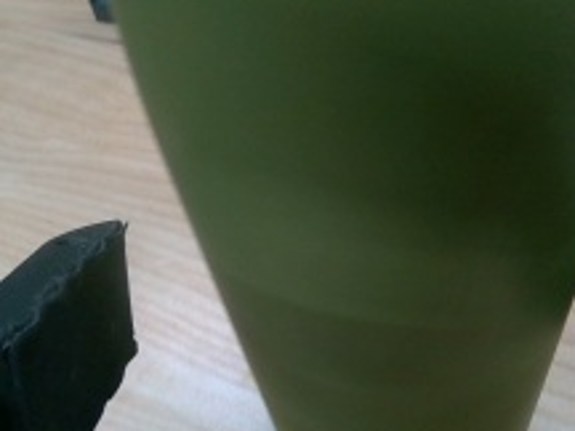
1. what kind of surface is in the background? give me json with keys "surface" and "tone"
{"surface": "wood grain", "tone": "light"}
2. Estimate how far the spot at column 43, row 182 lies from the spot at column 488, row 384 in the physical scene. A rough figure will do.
25 centimetres
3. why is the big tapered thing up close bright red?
it's not red, it's green
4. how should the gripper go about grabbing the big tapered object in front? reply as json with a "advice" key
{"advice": "back off a little to see all of it, then close gently around its sides so it doesn't slip along the taper"}
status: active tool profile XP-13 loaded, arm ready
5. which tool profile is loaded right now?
the loaded tool profile is XP-13.
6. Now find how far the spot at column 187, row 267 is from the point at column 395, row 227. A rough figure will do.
18 centimetres
